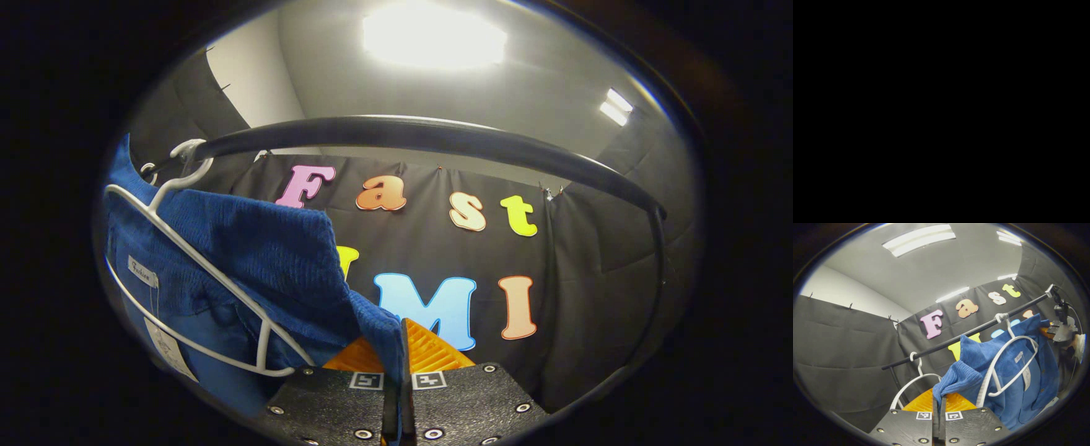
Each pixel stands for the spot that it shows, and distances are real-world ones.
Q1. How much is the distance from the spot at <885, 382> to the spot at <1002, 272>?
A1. 3.58 m

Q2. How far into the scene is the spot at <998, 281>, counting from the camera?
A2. 1.03 m

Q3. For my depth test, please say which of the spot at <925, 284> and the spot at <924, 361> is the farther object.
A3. the spot at <925, 284>

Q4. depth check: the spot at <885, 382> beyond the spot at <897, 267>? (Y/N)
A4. N

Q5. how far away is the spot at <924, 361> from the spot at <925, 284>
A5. 2.08 m

